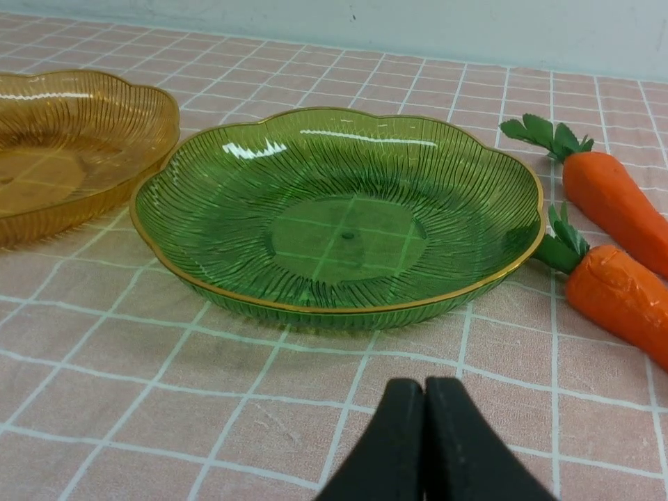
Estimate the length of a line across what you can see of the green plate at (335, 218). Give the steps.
Physical size ≈ 23.5 cm
Opposite edges: (130, 204), (543, 233)
Apparent size = √((543 - 130)² + (233 - 204)²) = 414 px
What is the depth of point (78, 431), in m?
0.280
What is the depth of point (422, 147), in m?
0.472
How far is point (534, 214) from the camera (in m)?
0.389
